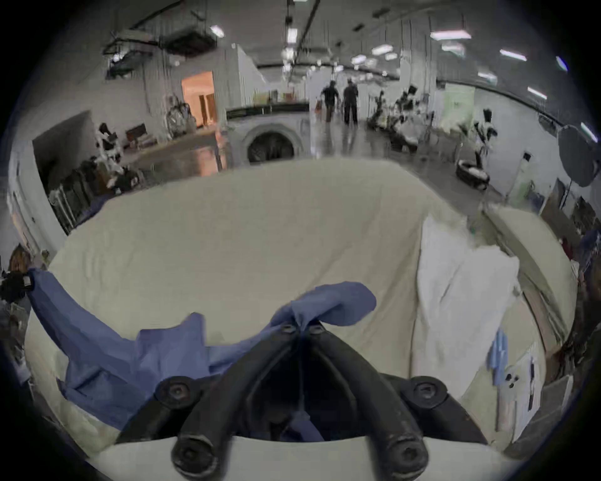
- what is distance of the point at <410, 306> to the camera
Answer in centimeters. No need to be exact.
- 26 cm
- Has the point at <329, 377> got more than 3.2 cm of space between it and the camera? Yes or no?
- Yes
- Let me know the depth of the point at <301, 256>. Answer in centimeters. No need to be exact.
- 35 cm
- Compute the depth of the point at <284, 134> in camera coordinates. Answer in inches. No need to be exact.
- 44 in
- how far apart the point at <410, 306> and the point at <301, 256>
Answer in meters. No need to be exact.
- 0.22 m
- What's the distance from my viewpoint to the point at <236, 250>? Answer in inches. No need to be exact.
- 14 in
